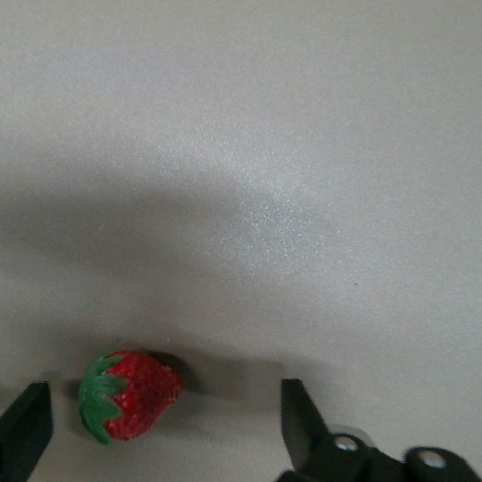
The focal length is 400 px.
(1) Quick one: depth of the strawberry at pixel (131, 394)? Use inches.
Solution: 5.3
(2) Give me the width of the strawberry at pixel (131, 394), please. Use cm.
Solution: 3.3
